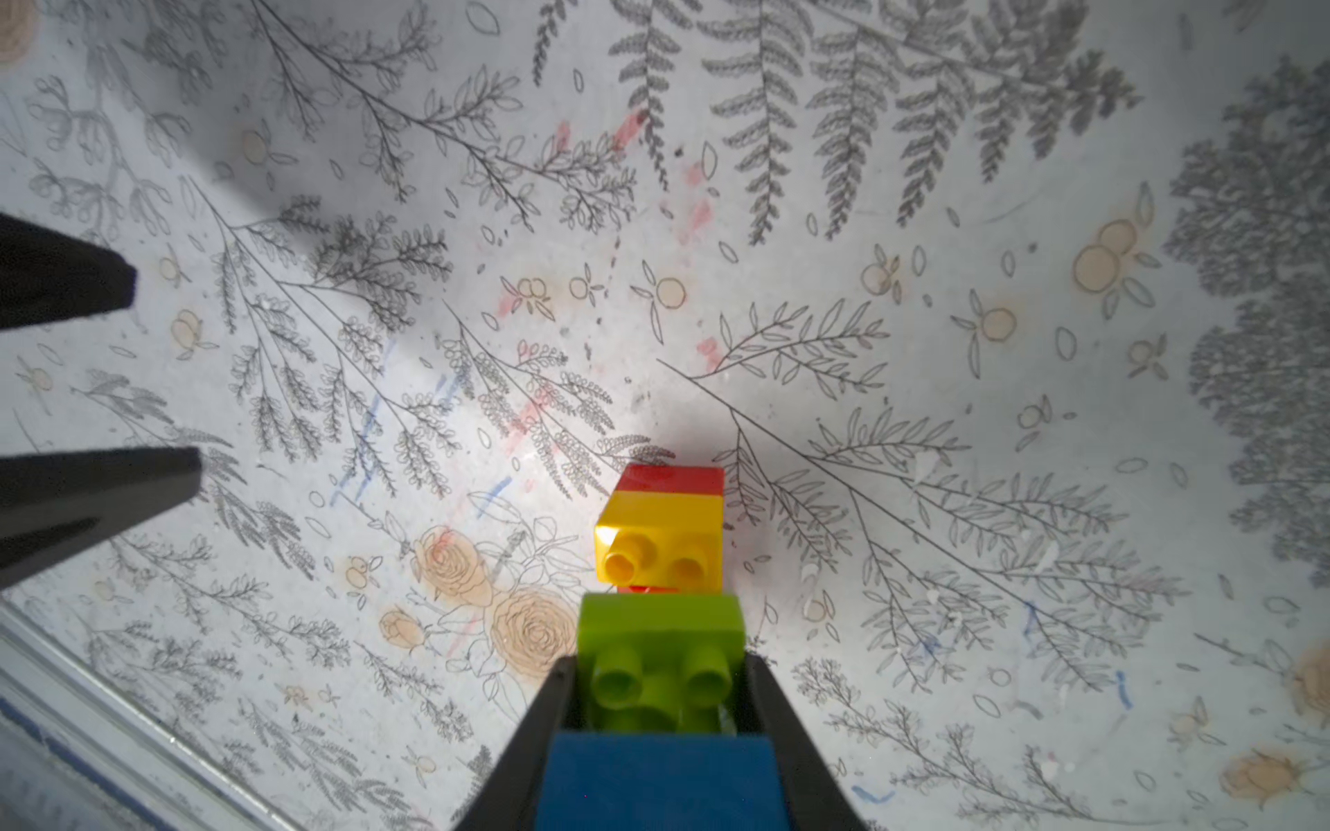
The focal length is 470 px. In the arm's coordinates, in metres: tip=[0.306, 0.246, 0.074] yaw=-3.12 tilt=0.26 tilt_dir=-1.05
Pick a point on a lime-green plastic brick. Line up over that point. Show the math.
Lime-green plastic brick: at (657, 634)
Where the gripper would land: (661, 680)
Error right in the picture ≈ 0.000 m
Error up in the picture ≈ 0.014 m
Picture right, in the arm's axes = (cos(yaw), sin(yaw)) = (cos(-3.12), sin(-3.12)) = (-1.000, -0.022)
Picture up, in the arm's axes = (-sin(yaw), cos(yaw)) = (0.022, -1.000)
Move = error right * picture right + error up * picture up = 0.000 * (-1.000, -0.022) + 0.014 * (0.022, -1.000) = (0.000, -0.014) m
Goal = tip + move = (0.306, 0.246) + (0.000, -0.014) = (0.306, 0.232) m
Distance to move = sqrt(0.000^2 + (-0.014)^2) = 0.014 m
Already lined up (within 0.02 m)? 0.014 < 0.02, so yes
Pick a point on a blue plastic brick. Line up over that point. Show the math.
Blue plastic brick: at (657, 780)
Where the gripper would land: (661, 680)
Error right in the picture ≈ 0.003 m
Error up in the picture ≈ 0.011 m, after correcting for the viewing angle (in raw pixels, the point is below the landing spot)
Picture right, in the arm's axes = (cos(yaw), sin(yaw)) = (cos(-3.12), sin(-3.12)) = (-1.000, -0.022)
Picture up, in the arm's axes = (-sin(yaw), cos(yaw)) = (0.022, -1.000)
Move = error right * picture right + error up * picture up = 0.003 * (-1.000, -0.022) + 0.011 * (0.022, -1.000) = (-0.003, -0.011) m
Goal = tip + move = (0.306, 0.246) + (-0.003, -0.011) = (0.303, 0.235) m
Distance to move = sqrt((-0.003)^2 + (-0.011)^2) = 0.011 m
Already lined up (within 0.02 m)? 0.011 < 0.02, so yes
